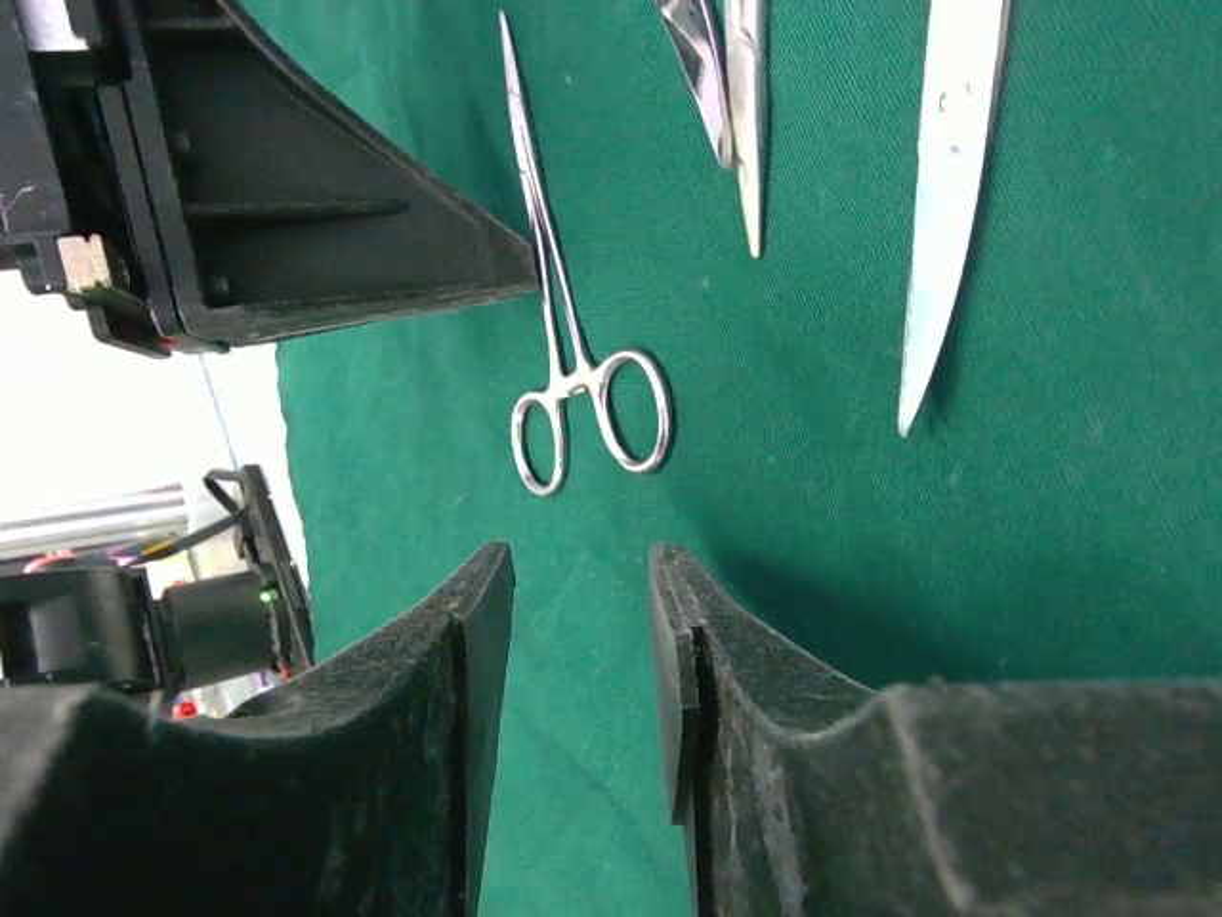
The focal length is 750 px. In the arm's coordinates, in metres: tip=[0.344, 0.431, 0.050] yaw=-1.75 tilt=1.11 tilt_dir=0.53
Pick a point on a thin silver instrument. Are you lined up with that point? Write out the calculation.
Thin silver instrument: at (592, 377)
Going straight down, the gripper lands at: (677, 535)
Gap right in the picture ≈ -0.027 m
Gap up in the picture ≈ 0.035 m
Picture right, in the arm's axes = (cos(yaw), sin(yaw)) = (cos(-1.75), sin(-1.75)) = (-0.178, -0.984)
Picture up, in the arm's axes = (-sin(yaw), cos(yaw)) = (0.984, -0.178)
Move = gap right * picture right + gap up * picture up = -0.027 * (-0.178, -0.984) + 0.035 * (0.984, -0.178) = (0.039, 0.020) m
New position = tip + move = (0.344, 0.431) + (0.039, 0.020) = (0.383, 0.451) m
Length of the move = sqrt(0.039^2 + 0.020^2) = 0.044 m
Lined up (within 0.02 m)? 0.044 >= 0.02, so no
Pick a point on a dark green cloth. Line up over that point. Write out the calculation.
Dark green cloth: at (1037, 535)
Going straight down, the gripper lands at: (677, 535)
Gap right in the picture ≈ 0.074 m
Gap up in the picture ≈ 0.013 m
Picture right, in the arm's axes = (cos(yaw), sin(yaw)) = (cos(-1.75), sin(-1.75)) = (-0.178, -0.984)
Picture up, in the arm's axes = (-sin(yaw), cos(yaw)) = (0.984, -0.178)
Move = gap right * picture right + gap up * picture up = 0.074 * (-0.178, -0.984) + 0.013 * (0.984, -0.178) = (0.000, -0.075) m
New position = tip + move = (0.344, 0.431) + (0.000, -0.075) = (0.344, 0.356) m
Length of the move = sqrt(0.000^2 + (-0.075)^2) = 0.075 m
Lined up before the move (within 0.02 m)? 0.075 >= 0.02, so no
